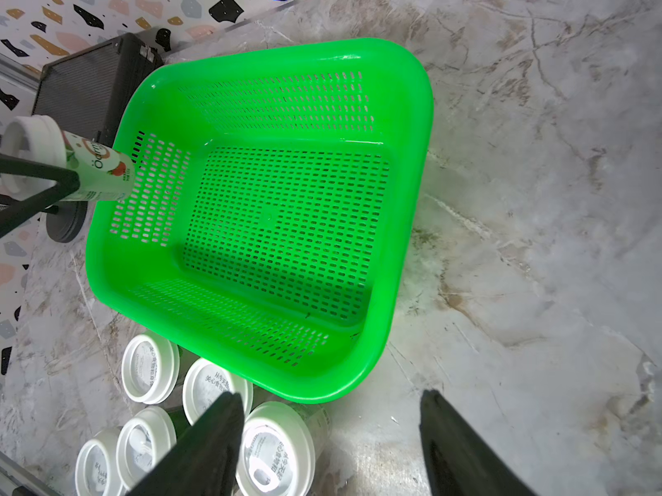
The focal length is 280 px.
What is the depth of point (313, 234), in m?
0.32
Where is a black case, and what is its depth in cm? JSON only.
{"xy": [89, 83], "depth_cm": 48.5}
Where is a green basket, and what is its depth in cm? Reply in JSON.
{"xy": [250, 252], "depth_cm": 35.2}
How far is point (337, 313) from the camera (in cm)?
29.3
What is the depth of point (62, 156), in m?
0.22
